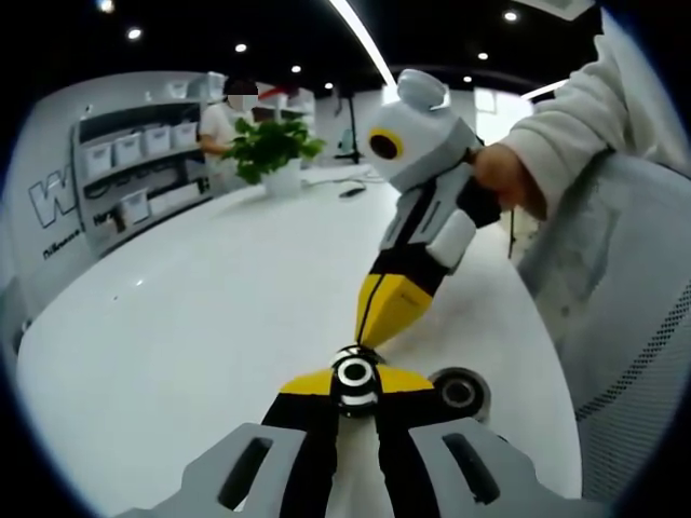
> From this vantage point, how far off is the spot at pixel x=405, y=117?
~12.8 cm
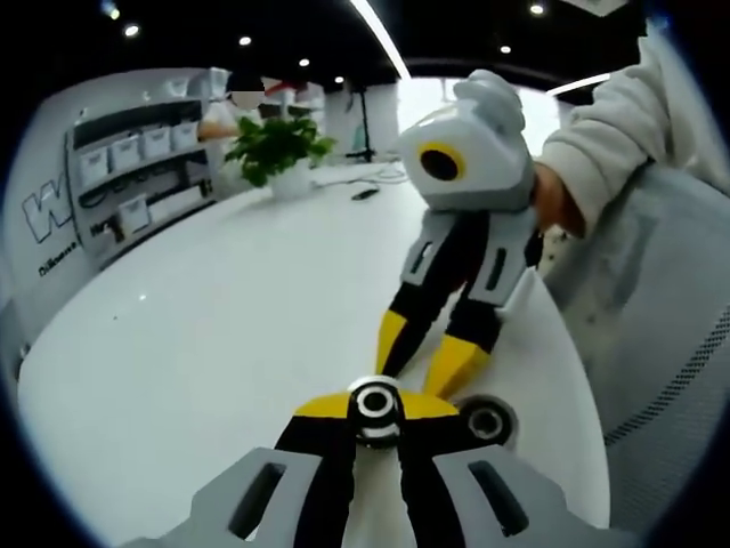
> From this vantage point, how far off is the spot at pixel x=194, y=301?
~25.5 cm
